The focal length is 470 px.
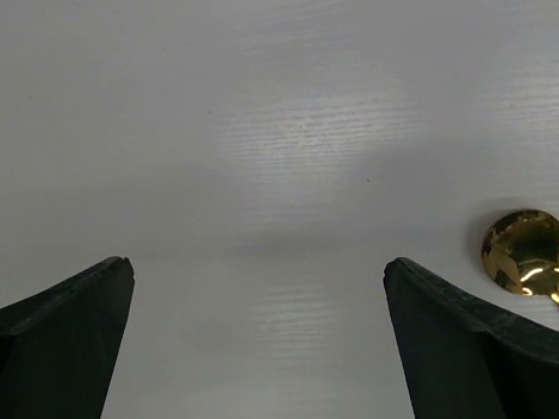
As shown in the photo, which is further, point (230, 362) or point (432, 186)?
point (230, 362)

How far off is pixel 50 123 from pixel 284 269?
0.16m

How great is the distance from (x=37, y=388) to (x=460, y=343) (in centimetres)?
8.3

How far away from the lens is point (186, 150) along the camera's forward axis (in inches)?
10.01

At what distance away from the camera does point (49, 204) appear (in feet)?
0.90

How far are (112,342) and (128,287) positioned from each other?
0.76 inches

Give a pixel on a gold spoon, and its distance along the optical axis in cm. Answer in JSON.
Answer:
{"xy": [528, 251], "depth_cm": 20.4}

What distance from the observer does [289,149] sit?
244 mm

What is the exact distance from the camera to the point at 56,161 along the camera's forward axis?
0.884 feet

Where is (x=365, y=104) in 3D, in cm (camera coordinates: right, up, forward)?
(4.3, 5.3, 23.4)

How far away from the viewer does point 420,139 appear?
232mm

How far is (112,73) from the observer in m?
0.26

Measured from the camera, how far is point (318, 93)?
238 mm

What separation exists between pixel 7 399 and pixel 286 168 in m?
0.18

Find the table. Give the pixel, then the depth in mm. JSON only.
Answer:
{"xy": [249, 98], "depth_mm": 245}

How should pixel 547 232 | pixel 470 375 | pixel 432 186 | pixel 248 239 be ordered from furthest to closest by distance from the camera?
pixel 248 239 → pixel 432 186 → pixel 547 232 → pixel 470 375

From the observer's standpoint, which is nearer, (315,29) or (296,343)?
(315,29)

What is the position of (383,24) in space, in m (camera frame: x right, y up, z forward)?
(0.051, 0.091, 0.229)

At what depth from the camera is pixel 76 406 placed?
10.8 cm
